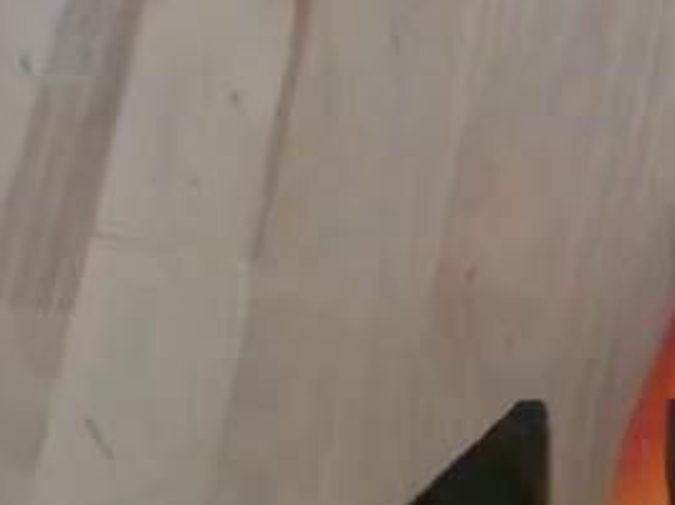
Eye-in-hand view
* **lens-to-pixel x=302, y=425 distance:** 212 millimetres
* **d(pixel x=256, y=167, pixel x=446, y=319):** 66 millimetres
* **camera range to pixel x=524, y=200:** 207 millimetres
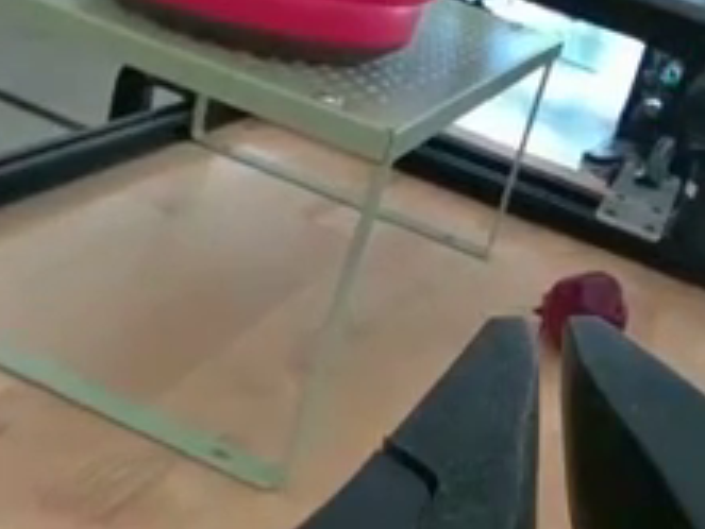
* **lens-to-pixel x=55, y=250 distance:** 539 millimetres
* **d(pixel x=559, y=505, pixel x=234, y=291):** 201 millimetres
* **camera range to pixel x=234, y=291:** 548 millimetres
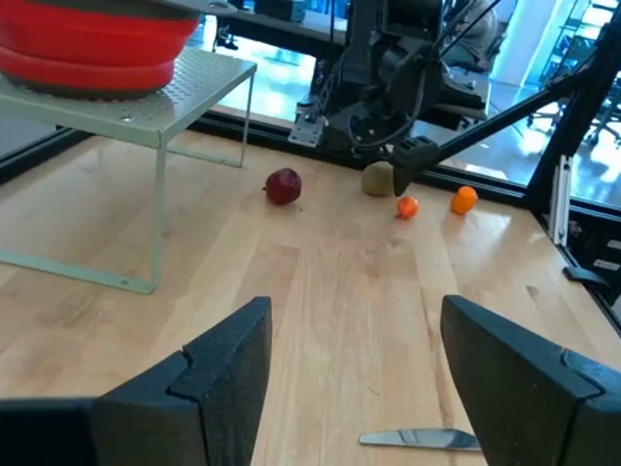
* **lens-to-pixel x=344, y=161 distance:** 722 millimetres
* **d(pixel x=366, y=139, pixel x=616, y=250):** 516 millimetres
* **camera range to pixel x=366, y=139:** 552 millimetres
